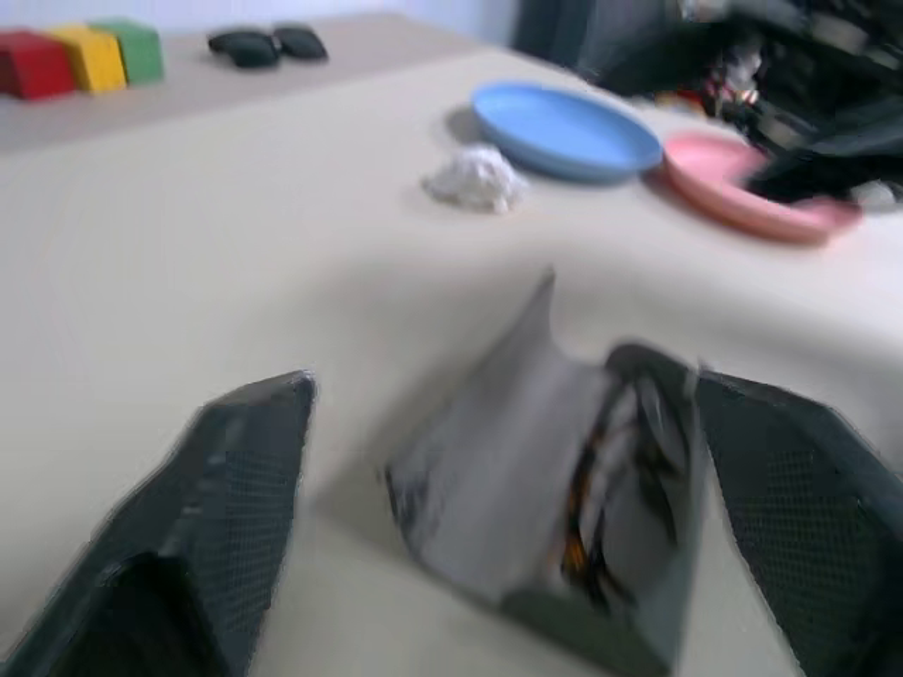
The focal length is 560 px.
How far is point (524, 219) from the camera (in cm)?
41.3
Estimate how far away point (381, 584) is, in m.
0.186
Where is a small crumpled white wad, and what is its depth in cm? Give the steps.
Location: (474, 179)
Edge pixels: (450, 159), (503, 212)
Span in pixels = √((503 - 450)² + (212 - 159)²) = 75 px
Physical span ≈ 5.4 cm
Depth = focal length · physical span / span in pixels = 560 · 5.4 / 75 = 40.3 cm
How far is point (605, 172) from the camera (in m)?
0.474
